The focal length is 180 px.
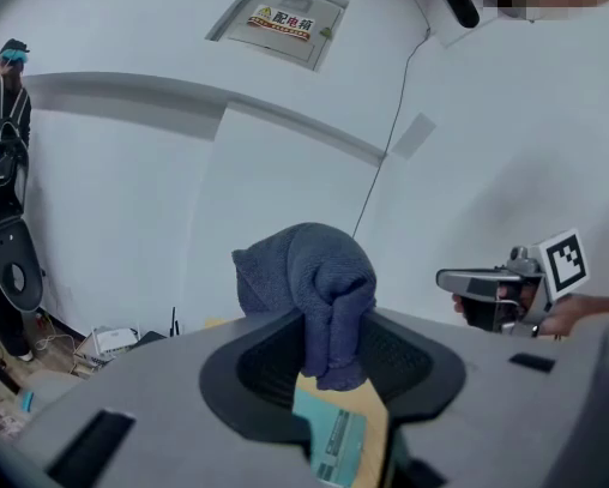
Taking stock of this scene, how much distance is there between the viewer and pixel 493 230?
1.097 ft

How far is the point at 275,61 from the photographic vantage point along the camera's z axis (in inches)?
18.39

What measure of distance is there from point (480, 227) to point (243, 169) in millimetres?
789

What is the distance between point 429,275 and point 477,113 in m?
0.600

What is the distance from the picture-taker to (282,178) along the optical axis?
64.4 cm

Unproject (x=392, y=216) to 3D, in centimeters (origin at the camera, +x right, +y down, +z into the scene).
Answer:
(38.1, -11.5, 71.8)

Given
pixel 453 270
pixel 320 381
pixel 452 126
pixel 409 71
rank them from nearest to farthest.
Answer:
1. pixel 320 381
2. pixel 453 270
3. pixel 452 126
4. pixel 409 71

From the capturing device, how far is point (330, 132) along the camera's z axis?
61.1 centimetres

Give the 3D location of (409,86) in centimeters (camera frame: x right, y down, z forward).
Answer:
(46.8, -71.9, 55.7)

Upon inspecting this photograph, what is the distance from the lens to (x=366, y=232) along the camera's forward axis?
752 mm

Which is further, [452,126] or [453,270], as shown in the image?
[452,126]

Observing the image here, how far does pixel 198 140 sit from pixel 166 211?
323mm

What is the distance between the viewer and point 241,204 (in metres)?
0.642

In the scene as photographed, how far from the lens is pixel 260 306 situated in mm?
120

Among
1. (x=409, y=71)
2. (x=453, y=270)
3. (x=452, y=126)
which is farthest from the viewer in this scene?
(x=409, y=71)

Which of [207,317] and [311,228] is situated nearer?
[311,228]

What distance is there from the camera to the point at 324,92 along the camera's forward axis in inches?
20.85

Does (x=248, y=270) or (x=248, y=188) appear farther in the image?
(x=248, y=188)

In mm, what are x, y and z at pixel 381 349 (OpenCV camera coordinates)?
(38, 56, 84)

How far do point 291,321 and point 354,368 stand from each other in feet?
0.194

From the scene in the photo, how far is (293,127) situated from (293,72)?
21.2 cm

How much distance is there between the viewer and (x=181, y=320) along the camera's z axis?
2.350 feet

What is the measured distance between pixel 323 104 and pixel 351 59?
281mm
